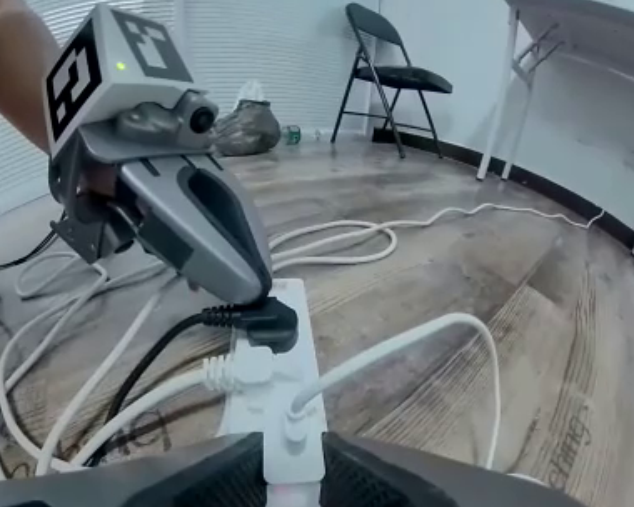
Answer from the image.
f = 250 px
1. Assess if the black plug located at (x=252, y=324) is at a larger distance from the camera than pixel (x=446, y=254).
no
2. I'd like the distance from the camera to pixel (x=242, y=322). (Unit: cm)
roughly 14.8 cm
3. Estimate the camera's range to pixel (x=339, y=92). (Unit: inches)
roughly 56.9 in
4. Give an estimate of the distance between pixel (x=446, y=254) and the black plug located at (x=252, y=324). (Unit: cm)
roughly 33.7 cm
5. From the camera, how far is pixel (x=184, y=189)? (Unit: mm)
roughly 140 mm
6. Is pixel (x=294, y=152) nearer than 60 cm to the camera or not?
no
